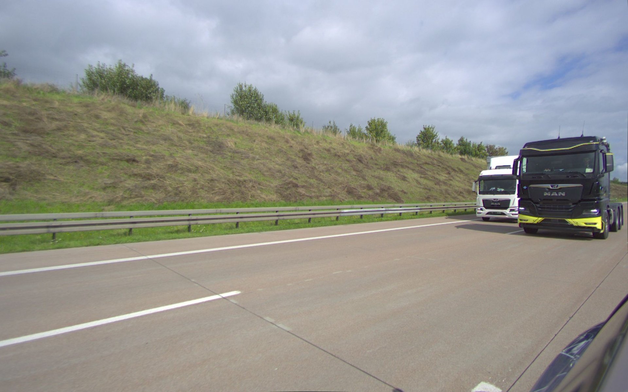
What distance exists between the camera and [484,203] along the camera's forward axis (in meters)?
19.0

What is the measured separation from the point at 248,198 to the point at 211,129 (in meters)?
9.02

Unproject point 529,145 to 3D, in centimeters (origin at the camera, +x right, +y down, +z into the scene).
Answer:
(838, -171, 1241)

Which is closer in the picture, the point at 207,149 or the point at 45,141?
the point at 45,141

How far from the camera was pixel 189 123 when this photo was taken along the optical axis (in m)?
24.3

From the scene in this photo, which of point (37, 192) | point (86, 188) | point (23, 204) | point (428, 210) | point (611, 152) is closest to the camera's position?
point (611, 152)

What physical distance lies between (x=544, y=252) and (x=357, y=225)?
8.25 metres

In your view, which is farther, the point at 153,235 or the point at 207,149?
the point at 207,149

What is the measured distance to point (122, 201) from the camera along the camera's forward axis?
14534mm

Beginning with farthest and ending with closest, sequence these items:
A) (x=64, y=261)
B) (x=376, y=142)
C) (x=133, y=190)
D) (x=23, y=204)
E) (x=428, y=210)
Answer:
(x=376, y=142) → (x=428, y=210) → (x=133, y=190) → (x=23, y=204) → (x=64, y=261)

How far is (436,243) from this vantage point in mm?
10037

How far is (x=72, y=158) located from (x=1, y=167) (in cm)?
265

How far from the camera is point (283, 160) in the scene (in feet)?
83.4

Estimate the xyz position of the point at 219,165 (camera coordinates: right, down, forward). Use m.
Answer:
(-5.78, -1.65, 20.77)

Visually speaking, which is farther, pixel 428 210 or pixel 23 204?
pixel 428 210

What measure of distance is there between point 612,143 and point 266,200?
15997mm

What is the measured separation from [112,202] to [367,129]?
141 feet

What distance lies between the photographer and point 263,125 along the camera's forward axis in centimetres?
3064

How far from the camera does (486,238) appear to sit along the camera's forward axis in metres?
11.2

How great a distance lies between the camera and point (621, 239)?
35.7ft

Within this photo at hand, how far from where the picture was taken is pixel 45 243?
9185mm

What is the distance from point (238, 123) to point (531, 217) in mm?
22864

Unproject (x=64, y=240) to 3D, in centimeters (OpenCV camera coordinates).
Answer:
(-809, 152, 1071)
